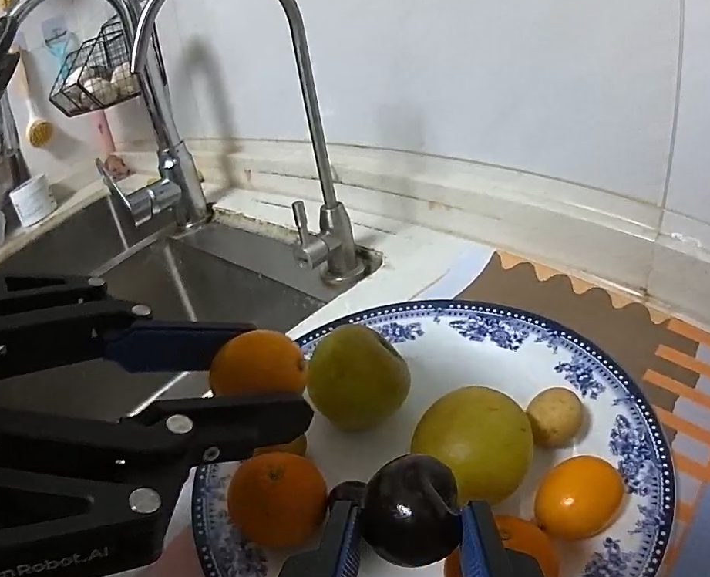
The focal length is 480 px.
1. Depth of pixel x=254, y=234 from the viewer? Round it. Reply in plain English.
It's roughly 50 cm from the lens.
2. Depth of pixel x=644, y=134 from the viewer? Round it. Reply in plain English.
It's roughly 25 cm from the lens.
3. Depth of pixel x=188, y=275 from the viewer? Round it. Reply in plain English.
It's roughly 47 cm from the lens.
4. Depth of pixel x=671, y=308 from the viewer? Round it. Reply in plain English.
It's roughly 27 cm from the lens.
